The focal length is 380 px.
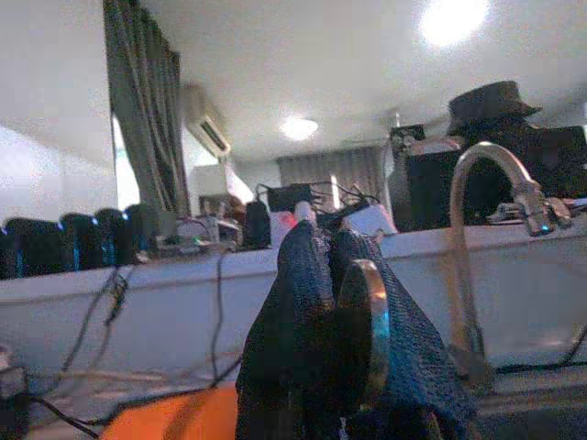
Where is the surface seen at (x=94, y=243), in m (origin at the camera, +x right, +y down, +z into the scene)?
(-0.368, 0.042, 0.671)

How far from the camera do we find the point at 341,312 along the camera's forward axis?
68mm

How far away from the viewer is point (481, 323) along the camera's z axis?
22.95 inches

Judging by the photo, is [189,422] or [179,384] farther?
[179,384]

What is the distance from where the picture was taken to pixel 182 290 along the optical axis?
0.589 m

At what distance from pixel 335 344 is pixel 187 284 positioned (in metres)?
0.562

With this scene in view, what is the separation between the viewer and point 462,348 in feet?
1.644

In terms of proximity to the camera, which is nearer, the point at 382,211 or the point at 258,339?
the point at 258,339

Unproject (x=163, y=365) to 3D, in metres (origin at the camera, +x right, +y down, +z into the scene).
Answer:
(-0.209, 0.229, 0.579)

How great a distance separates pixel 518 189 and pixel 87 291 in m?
0.615

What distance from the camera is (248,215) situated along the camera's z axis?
666 mm

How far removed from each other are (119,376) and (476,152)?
61.2 centimetres

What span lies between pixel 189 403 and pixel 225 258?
209 millimetres

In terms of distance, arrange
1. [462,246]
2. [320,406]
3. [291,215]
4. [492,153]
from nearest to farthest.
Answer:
[320,406] < [492,153] < [462,246] < [291,215]

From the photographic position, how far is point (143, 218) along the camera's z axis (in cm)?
65.8

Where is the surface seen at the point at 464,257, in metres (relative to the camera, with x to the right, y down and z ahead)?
(0.248, 0.054, 0.537)

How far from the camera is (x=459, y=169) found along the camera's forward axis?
49.0 centimetres

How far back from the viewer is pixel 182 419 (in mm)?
457

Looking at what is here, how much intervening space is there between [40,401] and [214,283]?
1.049ft

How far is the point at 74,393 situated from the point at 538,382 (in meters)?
0.705

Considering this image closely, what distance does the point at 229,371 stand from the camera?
55.4 centimetres

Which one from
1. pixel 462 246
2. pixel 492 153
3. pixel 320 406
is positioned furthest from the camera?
pixel 462 246

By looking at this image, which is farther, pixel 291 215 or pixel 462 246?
pixel 291 215
